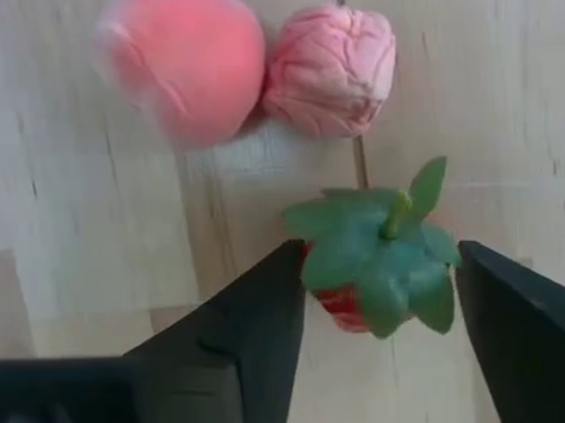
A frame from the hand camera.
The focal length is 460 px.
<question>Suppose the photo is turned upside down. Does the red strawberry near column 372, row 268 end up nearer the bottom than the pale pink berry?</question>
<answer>No</answer>
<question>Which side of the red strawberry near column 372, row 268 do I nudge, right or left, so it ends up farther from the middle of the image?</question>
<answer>Left</answer>
